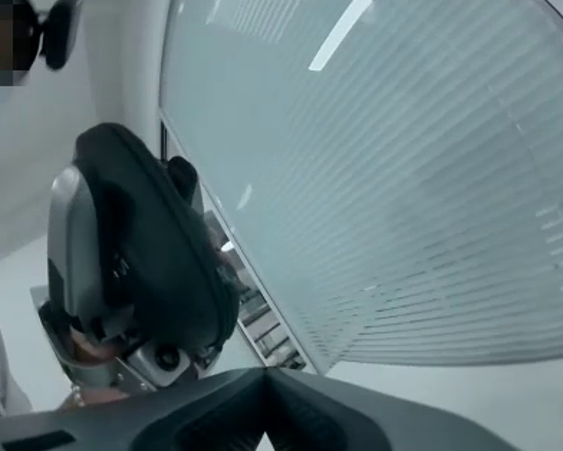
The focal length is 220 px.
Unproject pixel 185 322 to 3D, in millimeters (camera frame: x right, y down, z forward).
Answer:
(-51, 50, 100)

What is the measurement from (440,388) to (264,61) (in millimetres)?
915

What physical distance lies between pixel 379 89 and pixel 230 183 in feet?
2.012

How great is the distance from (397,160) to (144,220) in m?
0.417

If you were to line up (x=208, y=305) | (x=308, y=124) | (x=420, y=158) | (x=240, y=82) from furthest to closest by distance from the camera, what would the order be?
(x=240, y=82), (x=308, y=124), (x=420, y=158), (x=208, y=305)

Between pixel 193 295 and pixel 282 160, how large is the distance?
21.51 inches

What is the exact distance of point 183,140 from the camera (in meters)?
1.019

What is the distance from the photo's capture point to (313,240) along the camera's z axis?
61.6 cm

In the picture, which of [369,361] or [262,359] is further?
[262,359]

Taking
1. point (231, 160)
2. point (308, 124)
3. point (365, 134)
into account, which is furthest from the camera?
point (231, 160)

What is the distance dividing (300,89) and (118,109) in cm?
235.3

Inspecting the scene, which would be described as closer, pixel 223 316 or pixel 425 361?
pixel 223 316

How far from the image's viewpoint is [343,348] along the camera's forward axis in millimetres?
678

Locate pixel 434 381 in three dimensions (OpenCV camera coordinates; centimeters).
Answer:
(40.0, 37.2, 40.5)

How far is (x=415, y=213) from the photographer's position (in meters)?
0.386

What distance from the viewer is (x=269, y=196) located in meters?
0.693

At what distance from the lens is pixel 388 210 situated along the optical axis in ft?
1.397

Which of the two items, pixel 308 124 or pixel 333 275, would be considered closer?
pixel 308 124

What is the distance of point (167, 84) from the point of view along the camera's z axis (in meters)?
0.943

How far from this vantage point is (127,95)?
5.145 feet

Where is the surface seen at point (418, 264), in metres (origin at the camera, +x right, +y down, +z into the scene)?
(0.284, 0.072, 0.408)

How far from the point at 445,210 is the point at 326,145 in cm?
27.3

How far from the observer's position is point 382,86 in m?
0.349
